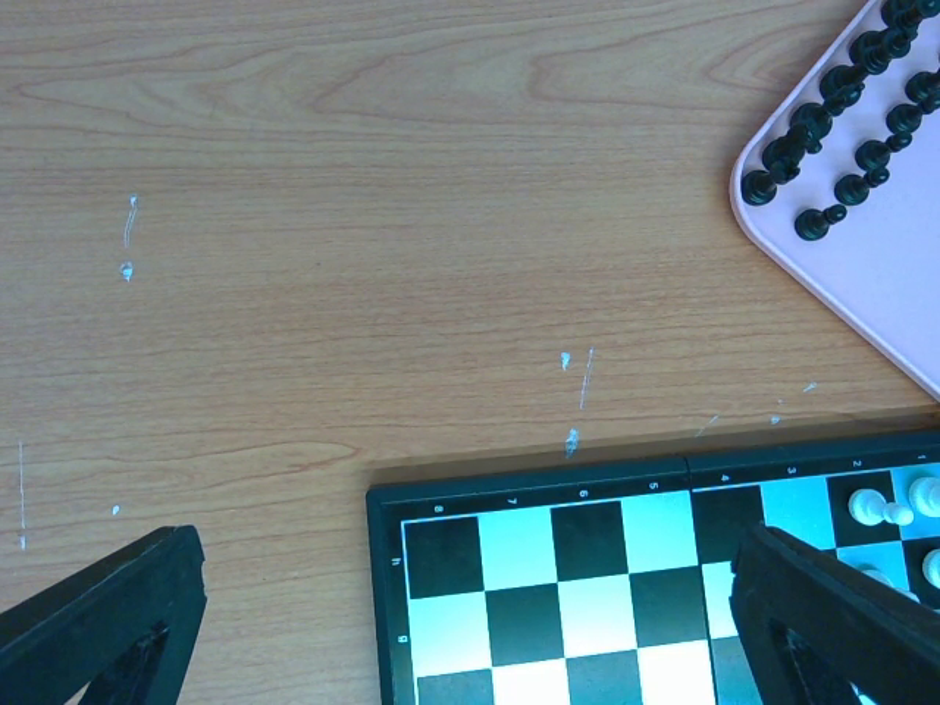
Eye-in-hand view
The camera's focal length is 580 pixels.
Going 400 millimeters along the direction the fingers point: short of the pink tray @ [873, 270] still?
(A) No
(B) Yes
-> A
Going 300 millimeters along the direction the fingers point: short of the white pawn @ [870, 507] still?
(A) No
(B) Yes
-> A
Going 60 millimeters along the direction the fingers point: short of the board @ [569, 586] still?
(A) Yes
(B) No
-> A
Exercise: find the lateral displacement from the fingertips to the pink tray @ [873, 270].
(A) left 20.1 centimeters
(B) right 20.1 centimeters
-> B
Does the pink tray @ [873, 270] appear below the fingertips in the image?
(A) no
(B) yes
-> A
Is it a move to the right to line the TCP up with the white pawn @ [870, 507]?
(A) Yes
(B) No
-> A
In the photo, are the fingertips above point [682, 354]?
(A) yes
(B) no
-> B
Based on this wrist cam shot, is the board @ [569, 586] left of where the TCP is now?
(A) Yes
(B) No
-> B
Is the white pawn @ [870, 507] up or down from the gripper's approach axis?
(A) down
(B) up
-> A
